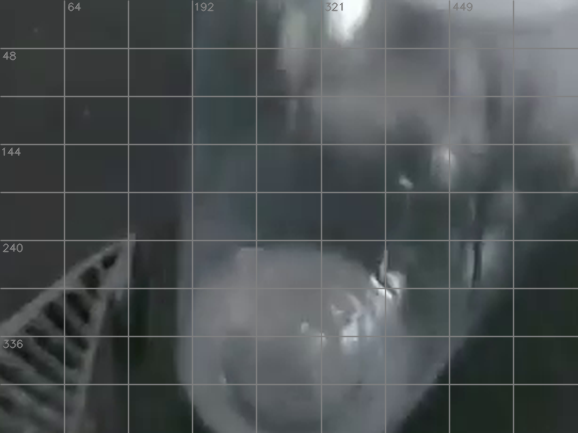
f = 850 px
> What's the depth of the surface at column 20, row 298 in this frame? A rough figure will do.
It's 138 mm away.
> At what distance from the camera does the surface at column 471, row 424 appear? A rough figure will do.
Looks like 138 mm.
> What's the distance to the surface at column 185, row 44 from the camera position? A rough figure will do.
About 172 mm.
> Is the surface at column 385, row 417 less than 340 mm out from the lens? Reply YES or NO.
YES
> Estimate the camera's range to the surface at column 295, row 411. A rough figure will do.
About 134 mm from the camera.
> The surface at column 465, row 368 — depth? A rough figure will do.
It's roughly 142 mm from the lens.
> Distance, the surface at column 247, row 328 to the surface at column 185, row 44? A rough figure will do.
roughly 64 mm
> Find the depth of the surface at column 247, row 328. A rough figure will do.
I'd say 140 mm.
